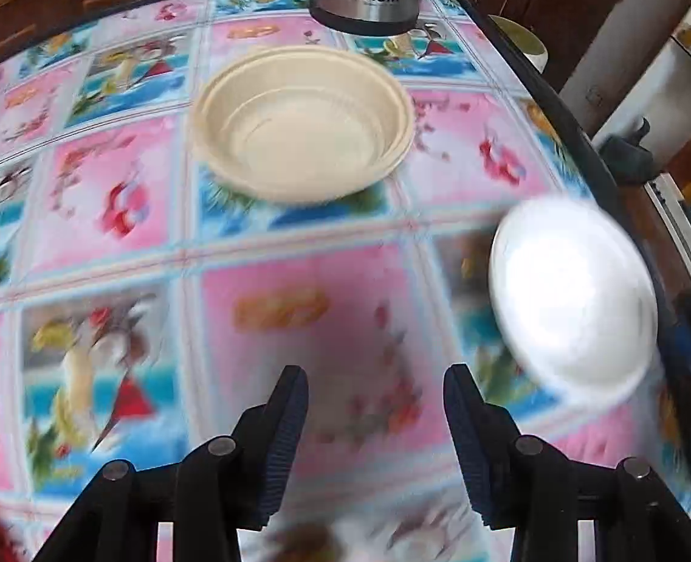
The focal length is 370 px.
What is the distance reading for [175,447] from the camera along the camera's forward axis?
17.6cm

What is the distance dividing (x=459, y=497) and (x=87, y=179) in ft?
1.107

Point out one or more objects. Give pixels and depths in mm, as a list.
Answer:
- beige bowl [304, 123]: 272 mm
- white bowl [573, 299]: 231 mm

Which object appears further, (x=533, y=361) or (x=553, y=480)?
(x=533, y=361)

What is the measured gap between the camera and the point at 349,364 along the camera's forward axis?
0.672ft

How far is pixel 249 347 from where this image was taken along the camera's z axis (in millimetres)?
202

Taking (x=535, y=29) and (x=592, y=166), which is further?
(x=535, y=29)

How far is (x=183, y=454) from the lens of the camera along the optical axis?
17.5 cm

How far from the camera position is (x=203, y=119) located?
0.697 ft

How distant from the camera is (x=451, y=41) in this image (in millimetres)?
353

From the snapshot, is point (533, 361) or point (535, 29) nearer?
point (533, 361)

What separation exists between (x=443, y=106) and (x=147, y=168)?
0.250 m

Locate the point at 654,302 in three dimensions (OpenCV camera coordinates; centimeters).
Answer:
(20.6, 1.5, 18.8)

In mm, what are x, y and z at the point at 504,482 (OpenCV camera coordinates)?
(34, 44, 67)

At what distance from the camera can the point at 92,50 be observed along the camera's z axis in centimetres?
30.3

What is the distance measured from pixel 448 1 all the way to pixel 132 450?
590 mm

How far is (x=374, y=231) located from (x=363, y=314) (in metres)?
0.056

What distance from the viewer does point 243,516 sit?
0.218ft
